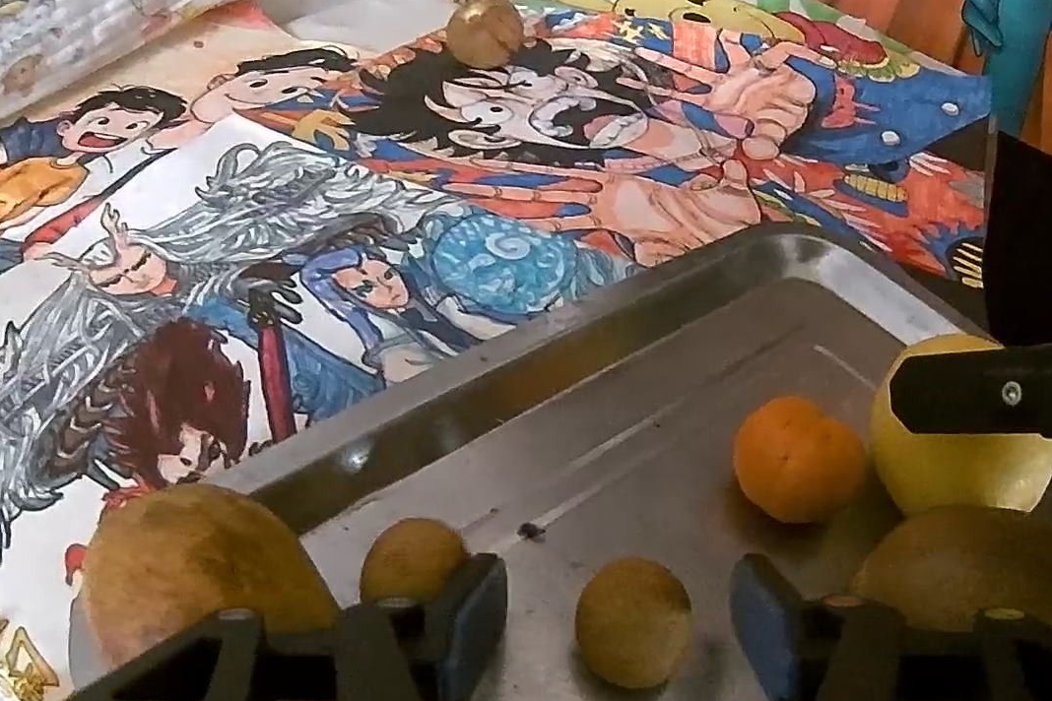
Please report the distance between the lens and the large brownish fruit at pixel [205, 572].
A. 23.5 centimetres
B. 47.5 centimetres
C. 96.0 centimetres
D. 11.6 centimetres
D
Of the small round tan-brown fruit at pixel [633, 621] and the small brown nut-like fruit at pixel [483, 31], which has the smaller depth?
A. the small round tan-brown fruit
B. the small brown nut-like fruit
A
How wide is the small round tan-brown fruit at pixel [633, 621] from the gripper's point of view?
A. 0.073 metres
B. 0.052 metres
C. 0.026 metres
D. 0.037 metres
C
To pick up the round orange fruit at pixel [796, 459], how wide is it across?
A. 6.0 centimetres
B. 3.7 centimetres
B
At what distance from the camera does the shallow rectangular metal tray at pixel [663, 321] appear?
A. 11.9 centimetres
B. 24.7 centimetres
B
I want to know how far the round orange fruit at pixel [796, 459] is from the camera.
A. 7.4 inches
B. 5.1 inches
A
